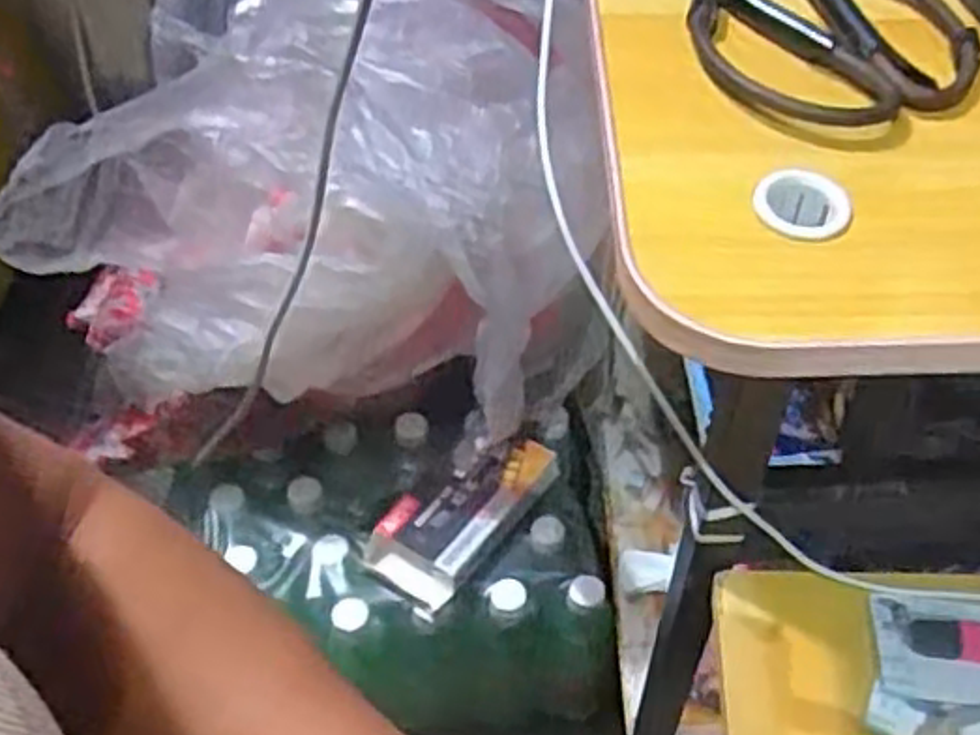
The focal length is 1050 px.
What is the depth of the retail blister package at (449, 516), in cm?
90.1
